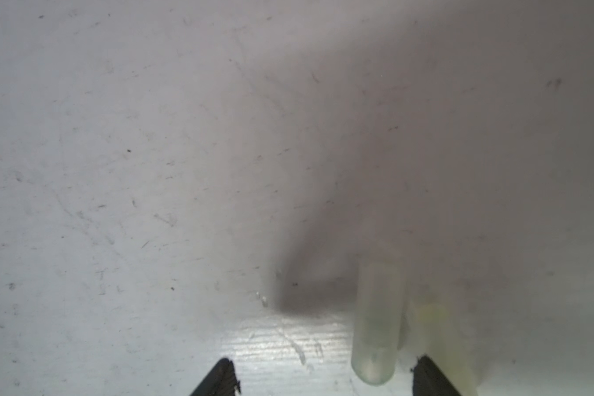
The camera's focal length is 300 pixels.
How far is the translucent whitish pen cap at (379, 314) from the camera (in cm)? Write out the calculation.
Physical span ≈ 4.6 cm
Edge pixels: (373, 384), (384, 258)
Apparent span = √((384 − 373)² + (384 − 258)²) = 126 px
Depth = focal length × physical span / apparent span = 300 × 4.6 / 126 = 11.0 cm
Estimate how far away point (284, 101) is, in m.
0.101
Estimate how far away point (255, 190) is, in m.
0.108
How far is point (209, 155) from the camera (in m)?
0.109
